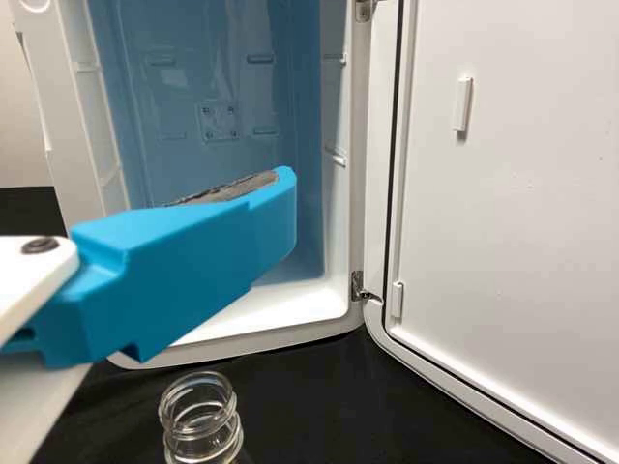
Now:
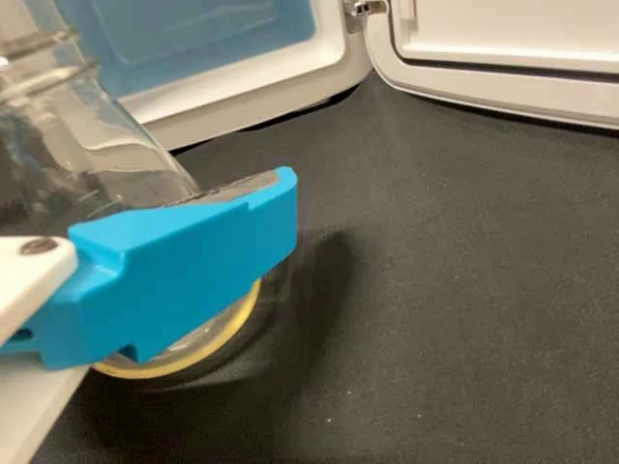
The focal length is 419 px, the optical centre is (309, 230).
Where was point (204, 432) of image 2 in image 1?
out of view
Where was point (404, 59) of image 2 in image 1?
[390, 337]
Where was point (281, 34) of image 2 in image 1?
[298, 268]
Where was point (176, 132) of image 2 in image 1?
[208, 351]
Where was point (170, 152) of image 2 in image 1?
[198, 364]
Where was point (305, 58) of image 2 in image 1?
[315, 300]
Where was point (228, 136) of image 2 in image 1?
[247, 358]
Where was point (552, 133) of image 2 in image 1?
[488, 438]
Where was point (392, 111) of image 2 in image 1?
[378, 372]
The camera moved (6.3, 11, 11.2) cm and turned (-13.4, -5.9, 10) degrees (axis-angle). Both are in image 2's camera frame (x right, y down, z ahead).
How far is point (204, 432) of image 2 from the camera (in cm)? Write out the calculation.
Match in image 1: out of view, so can't triangulate
Estimated depth ≈ 13.6 cm
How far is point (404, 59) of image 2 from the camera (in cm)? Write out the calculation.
Match in image 1: (390, 337)
Lens distortion: small
Without the rotation = (390, 337) rotated by (13.4, 5.9, -10) degrees = (442, 219)
Parallax in y = 219 - 59 = 160 px
Pixels from centre = 219 - 230 = -11 px
Depth = (focal length * move down - pixels from centre * move ahead) / parallax = (419 * 11 - (-11) * 11.2) / 160 = (4609 - (-123.2)) / 160 = 4732.2 / 160 = 29.6 cm
